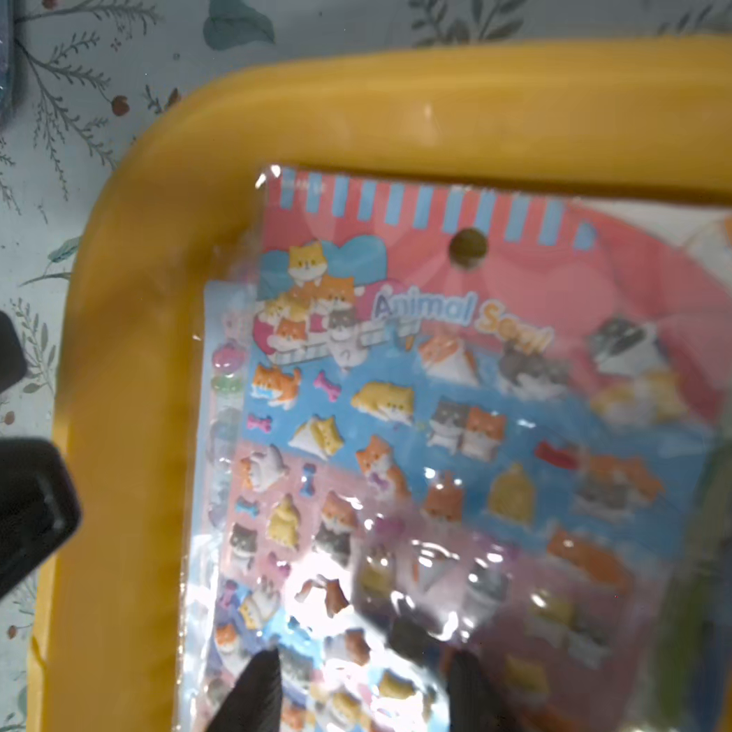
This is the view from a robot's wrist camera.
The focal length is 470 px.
Question: how far should the hand go to the side and up or down to be in front of the cat sticker sheet near (489, 362)
(in centimeters) A rough figure will do.
Answer: right: 2, up: 5

